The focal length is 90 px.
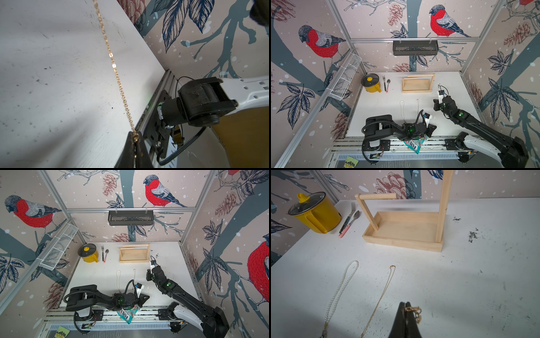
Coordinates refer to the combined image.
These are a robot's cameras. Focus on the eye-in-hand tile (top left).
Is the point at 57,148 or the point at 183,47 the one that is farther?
the point at 183,47

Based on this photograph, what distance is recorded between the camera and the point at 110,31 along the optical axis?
0.997 feet

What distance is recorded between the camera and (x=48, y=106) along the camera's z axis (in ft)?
0.412

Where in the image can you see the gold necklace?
(113,66)

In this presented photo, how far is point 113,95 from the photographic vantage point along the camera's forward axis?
0.665 ft

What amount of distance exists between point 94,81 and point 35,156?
0.385 ft

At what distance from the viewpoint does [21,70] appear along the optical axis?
0.405 ft

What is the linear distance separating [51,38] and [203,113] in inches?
12.05

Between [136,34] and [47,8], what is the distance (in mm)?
309

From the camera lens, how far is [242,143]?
0.539 meters

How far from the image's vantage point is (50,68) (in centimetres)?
14.6

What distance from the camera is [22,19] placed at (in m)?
0.150

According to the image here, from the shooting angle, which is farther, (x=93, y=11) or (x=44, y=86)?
(x=93, y=11)

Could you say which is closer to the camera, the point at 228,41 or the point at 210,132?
the point at 228,41

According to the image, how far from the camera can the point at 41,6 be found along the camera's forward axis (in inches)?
7.14

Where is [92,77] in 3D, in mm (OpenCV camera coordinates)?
(-82, -8, 187)

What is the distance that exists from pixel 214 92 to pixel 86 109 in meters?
0.240

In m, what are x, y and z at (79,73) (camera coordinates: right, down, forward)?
(-0.100, -0.016, 0.175)
